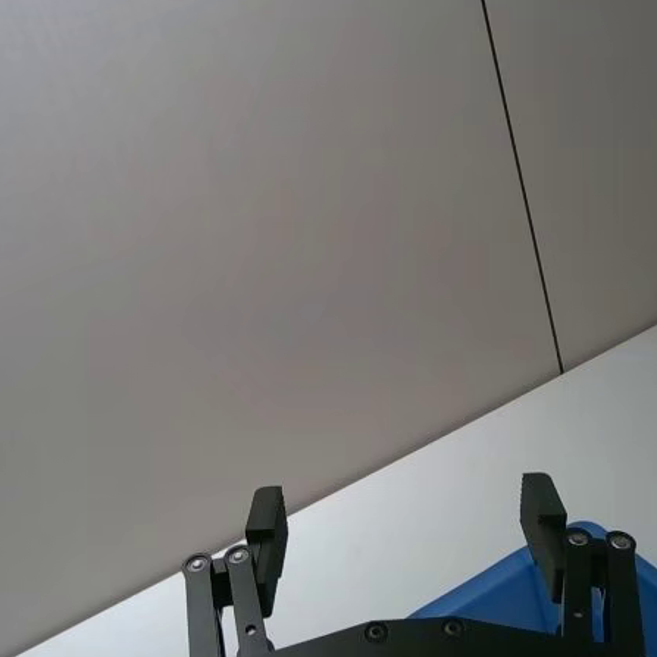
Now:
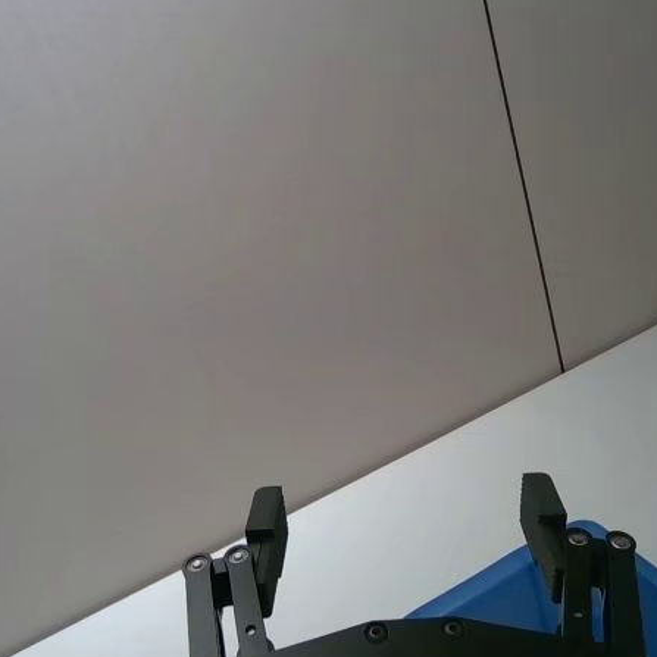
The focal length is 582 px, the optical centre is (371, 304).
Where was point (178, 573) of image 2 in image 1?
[179, 574]
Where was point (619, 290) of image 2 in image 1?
[618, 291]
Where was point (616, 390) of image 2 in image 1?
[616, 390]
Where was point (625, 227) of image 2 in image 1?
[624, 228]
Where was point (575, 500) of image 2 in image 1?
[576, 500]
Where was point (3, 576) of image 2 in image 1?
[7, 578]
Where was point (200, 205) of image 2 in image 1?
[202, 207]
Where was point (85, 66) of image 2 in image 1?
[88, 70]
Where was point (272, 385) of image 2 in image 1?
[274, 387]
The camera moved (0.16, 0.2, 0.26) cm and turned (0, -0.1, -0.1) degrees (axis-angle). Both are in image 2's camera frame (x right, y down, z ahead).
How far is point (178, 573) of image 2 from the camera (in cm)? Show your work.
Match in image 1: (179, 574)
Lens distortion: small
Corrected for the turn = (179, 574) rotated by (0, 0.1, 0.1) degrees = (180, 574)
Disparity in x = 180 - 178 = 2 px, too small to triangulate
Estimated depth ~ 52.9 cm
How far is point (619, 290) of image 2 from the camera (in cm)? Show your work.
Match in image 1: (618, 291)
Lens distortion: small
Corrected for the turn = (618, 291) rotated by (0, 0.1, 0.1) degrees = (619, 291)
Disparity in y = 291 - 290 = 1 px, too small to triangulate
Estimated depth ~ 69.6 cm
